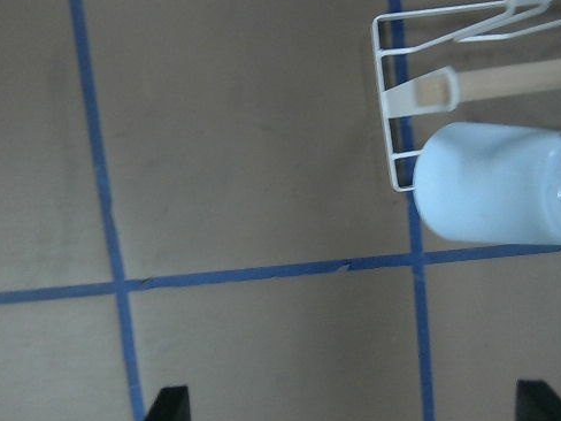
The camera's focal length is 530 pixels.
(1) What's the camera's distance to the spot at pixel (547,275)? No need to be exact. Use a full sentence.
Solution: The camera depth at the spot at pixel (547,275) is 42cm.
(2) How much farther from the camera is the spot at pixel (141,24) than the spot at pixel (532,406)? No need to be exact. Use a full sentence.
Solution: The depth gap between the spot at pixel (532,406) and the farther spot at pixel (141,24) is 28cm.
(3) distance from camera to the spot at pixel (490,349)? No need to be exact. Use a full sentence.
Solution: In this image, the depth of the spot at pixel (490,349) is roughly 43cm.
